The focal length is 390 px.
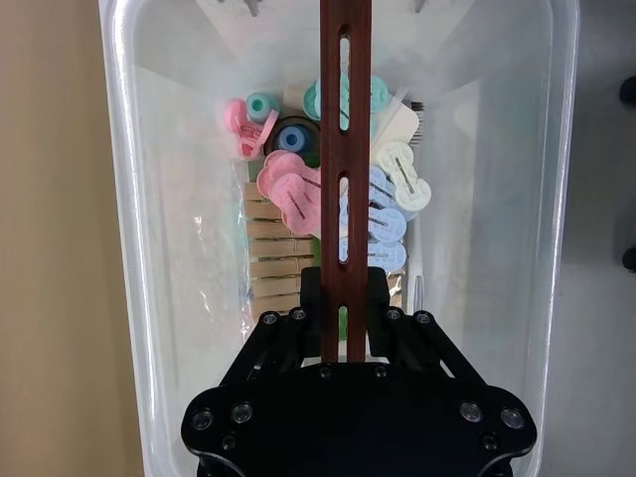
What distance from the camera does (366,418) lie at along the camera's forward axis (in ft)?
0.351

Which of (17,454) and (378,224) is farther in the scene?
(17,454)

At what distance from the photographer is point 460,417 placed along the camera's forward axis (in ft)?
0.349

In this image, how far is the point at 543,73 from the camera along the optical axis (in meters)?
0.169

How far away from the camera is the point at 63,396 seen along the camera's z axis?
40.5cm

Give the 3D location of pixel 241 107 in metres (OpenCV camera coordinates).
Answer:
(-0.056, -0.099, 0.295)

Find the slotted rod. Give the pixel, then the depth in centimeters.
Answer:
(345, 169), 15.5 centimeters

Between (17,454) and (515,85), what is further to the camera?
(17,454)

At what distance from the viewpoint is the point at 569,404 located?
1.074 meters

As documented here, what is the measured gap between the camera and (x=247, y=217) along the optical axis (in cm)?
30.8

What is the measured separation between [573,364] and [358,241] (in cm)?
116.0

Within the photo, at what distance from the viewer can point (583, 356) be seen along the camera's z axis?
3.387ft

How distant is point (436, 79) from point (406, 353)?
229 mm

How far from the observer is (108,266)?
14.99 inches

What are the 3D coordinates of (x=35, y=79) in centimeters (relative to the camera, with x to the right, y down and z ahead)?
(-24.9, -14.1, 34.2)

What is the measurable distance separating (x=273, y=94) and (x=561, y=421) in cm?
124.1

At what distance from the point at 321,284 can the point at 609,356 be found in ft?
3.946

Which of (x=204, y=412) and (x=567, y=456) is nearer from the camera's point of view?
(x=204, y=412)
